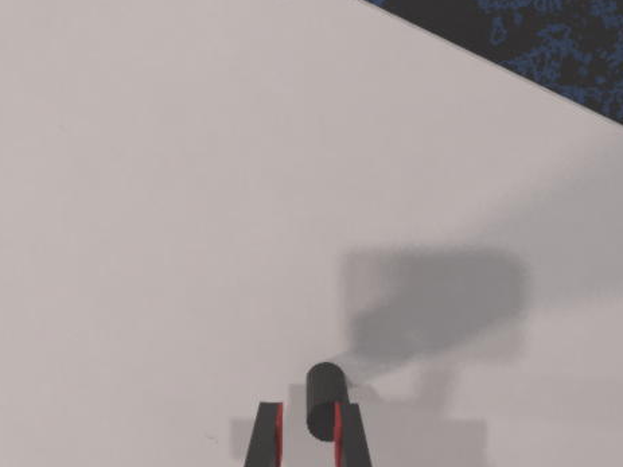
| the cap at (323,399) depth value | 15.6 centimeters |
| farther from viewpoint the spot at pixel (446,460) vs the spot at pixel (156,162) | The spot at pixel (446,460) |
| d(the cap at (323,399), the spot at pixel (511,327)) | 9.6 centimeters |
